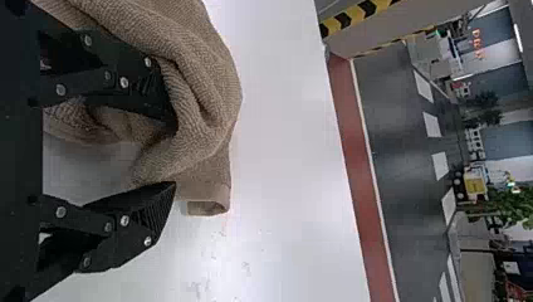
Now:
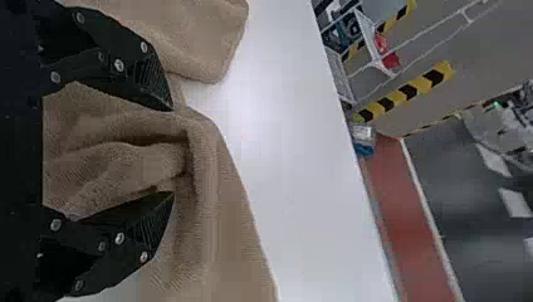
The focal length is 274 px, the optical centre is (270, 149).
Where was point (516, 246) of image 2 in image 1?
[425, 160]
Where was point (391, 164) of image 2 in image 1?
[339, 85]
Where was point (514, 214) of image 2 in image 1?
[429, 134]
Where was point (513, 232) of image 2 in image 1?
[425, 149]
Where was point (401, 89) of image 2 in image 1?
[360, 5]
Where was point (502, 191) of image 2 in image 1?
[424, 115]
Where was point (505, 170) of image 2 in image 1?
[430, 96]
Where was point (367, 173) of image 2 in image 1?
hidden
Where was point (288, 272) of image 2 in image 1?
[262, 188]
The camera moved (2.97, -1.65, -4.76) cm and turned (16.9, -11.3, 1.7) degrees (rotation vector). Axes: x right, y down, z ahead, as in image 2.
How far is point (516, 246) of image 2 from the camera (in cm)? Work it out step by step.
Same point in image 1: (425, 160)
Lens distortion: small
Without the rotation = (425, 160) rotated by (-16.9, 11.3, -1.7) degrees = (522, 247)
Shift in x = 522 - 516 = 6 px, too small to triangulate
Estimated depth: about 411.1 cm
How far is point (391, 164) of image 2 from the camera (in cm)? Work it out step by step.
Same point in image 1: (339, 85)
Lens distortion: small
Without the rotation = (339, 85) rotated by (-16.9, 11.3, -1.7) degrees = (397, 163)
Shift in x = 397 - 391 = 6 px, too small to triangulate
Estimated depth: about 256.8 cm
